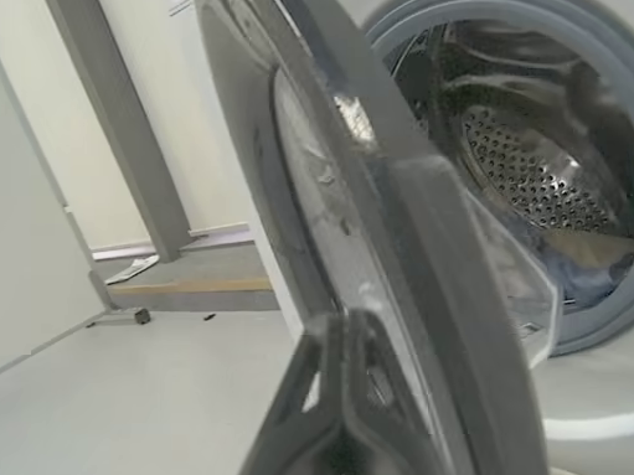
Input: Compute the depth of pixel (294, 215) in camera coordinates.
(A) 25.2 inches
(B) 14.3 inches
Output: (A)
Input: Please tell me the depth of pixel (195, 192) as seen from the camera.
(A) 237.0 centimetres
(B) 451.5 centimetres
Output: (A)
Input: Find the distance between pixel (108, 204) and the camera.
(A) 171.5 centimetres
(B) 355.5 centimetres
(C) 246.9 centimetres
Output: (C)
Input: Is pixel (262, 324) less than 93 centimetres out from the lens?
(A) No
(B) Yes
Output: (A)
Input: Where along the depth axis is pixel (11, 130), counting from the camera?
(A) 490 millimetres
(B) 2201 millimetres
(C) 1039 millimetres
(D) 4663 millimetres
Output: (B)
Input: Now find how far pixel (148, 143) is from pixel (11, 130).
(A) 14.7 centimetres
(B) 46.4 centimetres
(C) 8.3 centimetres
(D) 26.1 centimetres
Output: (B)
